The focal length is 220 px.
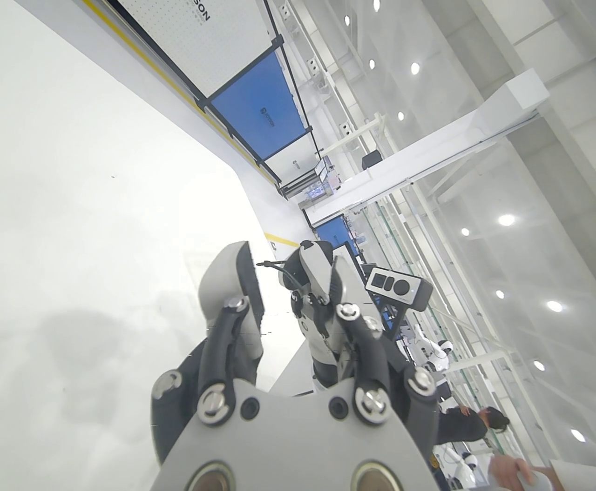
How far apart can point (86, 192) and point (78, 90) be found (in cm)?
16.4

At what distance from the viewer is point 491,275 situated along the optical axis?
11.142ft

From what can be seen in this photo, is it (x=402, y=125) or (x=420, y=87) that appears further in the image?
(x=402, y=125)

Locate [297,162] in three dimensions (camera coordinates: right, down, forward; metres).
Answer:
(0.086, -1.493, 3.359)

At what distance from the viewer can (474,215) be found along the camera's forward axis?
325.0 cm

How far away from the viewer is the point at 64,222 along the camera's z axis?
199 millimetres

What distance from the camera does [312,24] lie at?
432.1cm

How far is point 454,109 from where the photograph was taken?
2.71 m

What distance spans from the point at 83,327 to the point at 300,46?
19.667 feet

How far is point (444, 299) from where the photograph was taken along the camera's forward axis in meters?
4.55

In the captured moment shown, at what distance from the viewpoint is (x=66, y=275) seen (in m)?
0.18

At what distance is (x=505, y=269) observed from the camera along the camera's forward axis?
308.9 centimetres

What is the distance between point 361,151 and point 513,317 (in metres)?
3.90

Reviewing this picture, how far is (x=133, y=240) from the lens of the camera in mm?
261

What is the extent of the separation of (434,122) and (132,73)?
3678 millimetres

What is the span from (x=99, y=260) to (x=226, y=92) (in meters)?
2.44

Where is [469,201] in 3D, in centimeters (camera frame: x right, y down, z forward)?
(272.0, -87.2, 323.3)

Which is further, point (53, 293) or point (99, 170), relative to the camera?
point (99, 170)

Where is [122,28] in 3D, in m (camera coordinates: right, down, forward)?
(-1.159, -1.570, 1.344)

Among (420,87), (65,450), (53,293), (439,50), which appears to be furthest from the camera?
(420,87)

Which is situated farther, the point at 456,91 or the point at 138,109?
the point at 456,91

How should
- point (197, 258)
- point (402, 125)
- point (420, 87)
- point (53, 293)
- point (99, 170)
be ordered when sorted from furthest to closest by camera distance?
point (402, 125)
point (420, 87)
point (197, 258)
point (99, 170)
point (53, 293)

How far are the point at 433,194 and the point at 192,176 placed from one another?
4.61 meters
